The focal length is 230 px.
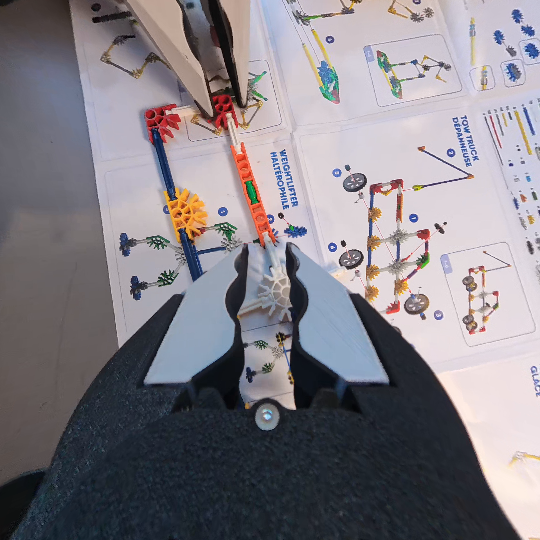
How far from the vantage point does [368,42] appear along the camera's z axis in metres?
0.18

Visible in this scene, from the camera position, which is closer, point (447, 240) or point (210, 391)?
point (210, 391)

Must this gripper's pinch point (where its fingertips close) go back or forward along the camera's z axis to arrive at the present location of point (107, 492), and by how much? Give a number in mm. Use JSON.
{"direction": "back", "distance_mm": 112}

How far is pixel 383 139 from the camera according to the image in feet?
0.56

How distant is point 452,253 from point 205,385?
0.19m

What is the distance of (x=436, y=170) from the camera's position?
0.17 metres

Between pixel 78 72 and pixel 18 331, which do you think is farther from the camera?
pixel 78 72

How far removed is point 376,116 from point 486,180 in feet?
0.31

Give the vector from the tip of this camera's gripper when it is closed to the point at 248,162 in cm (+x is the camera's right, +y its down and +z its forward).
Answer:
(-1.5, -6.2, 0.7)

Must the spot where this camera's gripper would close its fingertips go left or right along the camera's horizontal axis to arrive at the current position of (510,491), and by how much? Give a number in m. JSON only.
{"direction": "right", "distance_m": 0.154}

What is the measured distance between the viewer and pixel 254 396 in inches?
5.89

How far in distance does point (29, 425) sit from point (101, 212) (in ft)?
0.47

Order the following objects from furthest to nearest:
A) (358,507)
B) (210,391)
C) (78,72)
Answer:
(78,72)
(210,391)
(358,507)

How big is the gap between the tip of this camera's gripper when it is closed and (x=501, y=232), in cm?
17.2

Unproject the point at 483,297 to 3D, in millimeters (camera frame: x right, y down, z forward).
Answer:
(152, 20, 161)

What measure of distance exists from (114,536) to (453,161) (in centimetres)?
24.6

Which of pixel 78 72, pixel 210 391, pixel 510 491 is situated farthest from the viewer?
pixel 78 72

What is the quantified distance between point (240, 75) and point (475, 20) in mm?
204

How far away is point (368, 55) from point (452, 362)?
0.778 ft

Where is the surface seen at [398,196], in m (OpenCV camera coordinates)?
(0.095, -0.054, 0.167)

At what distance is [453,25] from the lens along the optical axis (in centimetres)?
18.3

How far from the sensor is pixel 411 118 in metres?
0.17

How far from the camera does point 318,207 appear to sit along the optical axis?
0.540ft

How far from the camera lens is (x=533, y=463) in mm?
148

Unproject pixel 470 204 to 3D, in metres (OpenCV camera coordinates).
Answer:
(0.149, -0.048, 0.168)

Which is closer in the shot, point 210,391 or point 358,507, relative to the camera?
point 358,507

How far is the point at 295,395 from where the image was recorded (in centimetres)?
14.9
